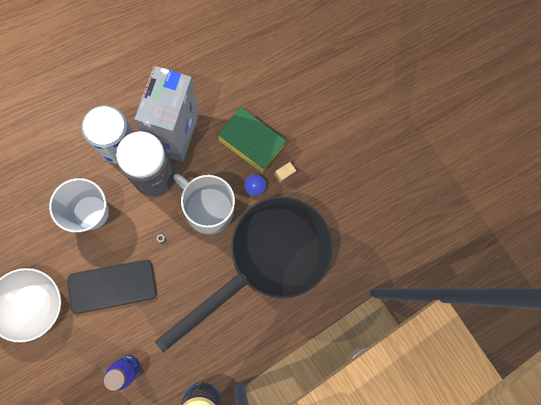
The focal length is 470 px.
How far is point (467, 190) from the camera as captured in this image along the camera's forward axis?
93.4 centimetres

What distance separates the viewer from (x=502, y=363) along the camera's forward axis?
87.9 centimetres

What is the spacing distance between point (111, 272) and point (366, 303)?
46.3cm

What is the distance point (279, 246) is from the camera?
87.3cm

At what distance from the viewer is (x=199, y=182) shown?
806mm

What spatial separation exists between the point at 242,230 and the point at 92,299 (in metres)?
0.292

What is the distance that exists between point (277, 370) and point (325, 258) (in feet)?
0.707

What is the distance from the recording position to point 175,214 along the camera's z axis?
2.851ft

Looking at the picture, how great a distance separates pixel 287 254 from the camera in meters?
0.872

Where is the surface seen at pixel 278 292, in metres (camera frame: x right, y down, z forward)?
(0.014, 0.164, 0.858)

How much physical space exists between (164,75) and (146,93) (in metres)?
0.041

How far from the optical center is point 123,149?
72.6 cm

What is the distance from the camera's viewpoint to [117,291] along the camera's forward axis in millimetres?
826

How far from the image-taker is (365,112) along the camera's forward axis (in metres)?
0.943

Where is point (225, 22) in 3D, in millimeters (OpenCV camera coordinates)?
(-92, -364, 948)

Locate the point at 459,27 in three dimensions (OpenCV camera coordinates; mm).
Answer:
(397, -369, 999)

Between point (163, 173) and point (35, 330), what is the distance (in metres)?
0.351

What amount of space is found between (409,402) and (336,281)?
1.048ft
